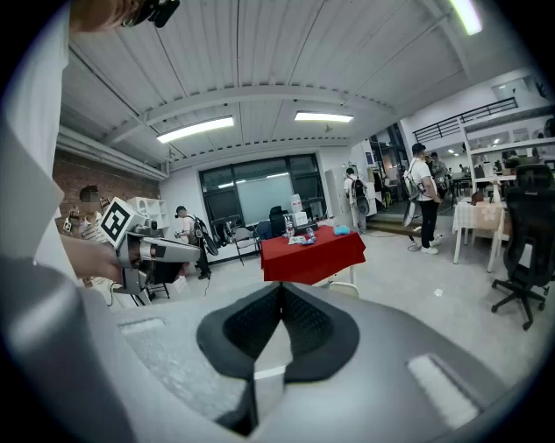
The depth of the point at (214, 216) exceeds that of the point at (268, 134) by 0.68 m.
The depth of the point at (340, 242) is 1.02 m.
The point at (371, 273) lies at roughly 1.53 m from the camera.
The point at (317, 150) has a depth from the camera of 3.77 m.
